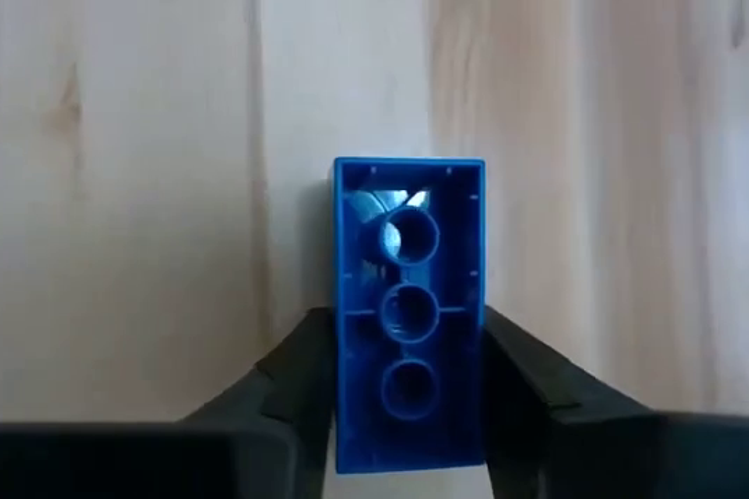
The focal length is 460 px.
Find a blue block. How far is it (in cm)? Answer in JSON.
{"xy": [411, 243], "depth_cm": 9.5}
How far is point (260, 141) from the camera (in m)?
0.11
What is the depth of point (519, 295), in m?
0.12
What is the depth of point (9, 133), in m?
0.11
